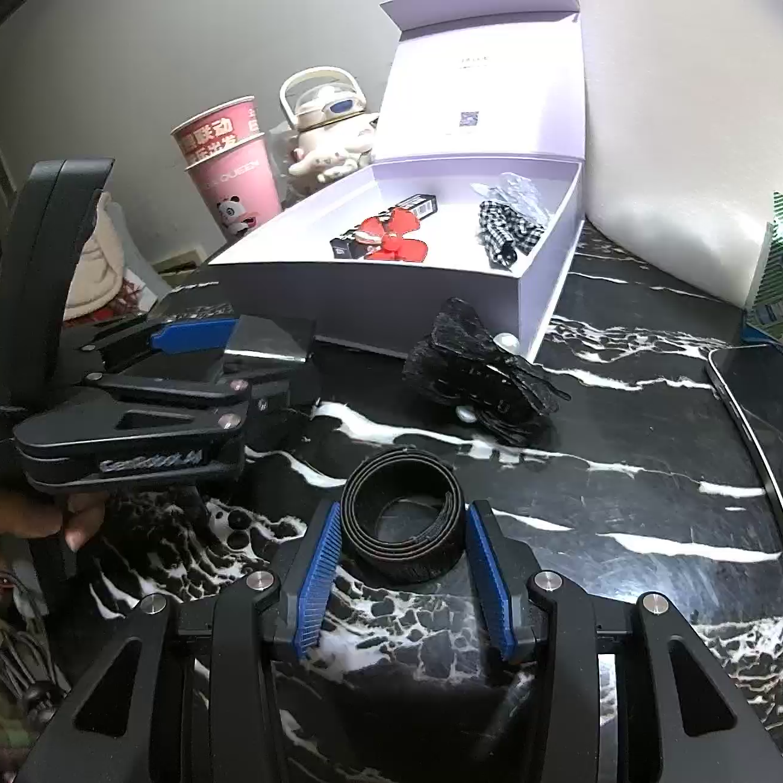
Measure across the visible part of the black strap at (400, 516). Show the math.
Real size ≈ 3.9 cm
Opposite edges: (341, 516), (463, 516)
Size in the image = 463 − 341 = 122 px
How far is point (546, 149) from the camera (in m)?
0.248
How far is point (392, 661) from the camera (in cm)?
10.5
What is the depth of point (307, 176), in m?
0.347
